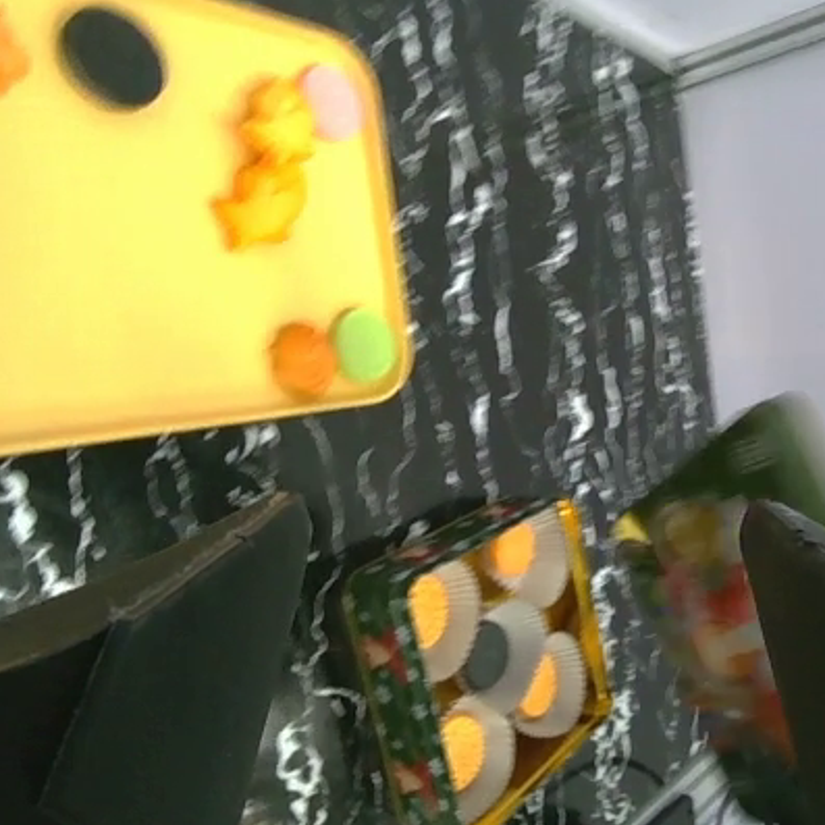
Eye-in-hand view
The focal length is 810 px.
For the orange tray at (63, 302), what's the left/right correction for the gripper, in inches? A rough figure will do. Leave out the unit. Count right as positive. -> -8
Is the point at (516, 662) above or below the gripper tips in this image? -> Below.
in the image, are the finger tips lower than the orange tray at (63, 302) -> Yes.
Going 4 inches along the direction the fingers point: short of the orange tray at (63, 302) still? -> Yes.
